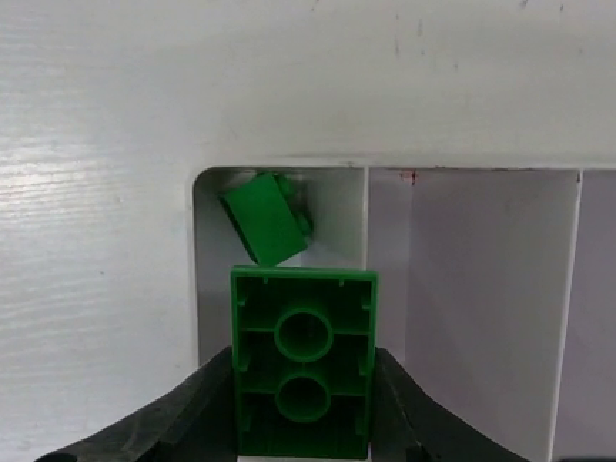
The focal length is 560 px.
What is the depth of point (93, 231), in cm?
22.2
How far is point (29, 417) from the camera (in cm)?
23.0
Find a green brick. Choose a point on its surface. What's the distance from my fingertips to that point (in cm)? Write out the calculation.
Where the fingertips would meet: at (304, 361), depth ≈ 14.9 cm
Green brick: at (303, 321), depth ≈ 13.9 cm
Ahead = object depth − fingertip depth = 13.9 − 14.9 = -1.0 cm
Right of the fingertips ≈ 0.0 cm
Down from the fingertips ≈ -1.1 cm
Straight-line distance = √(ahead² + right² + down²) = √((-1.0)² + 0.0² + (-1.1)²) = 1.5 cm
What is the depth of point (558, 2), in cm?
25.2
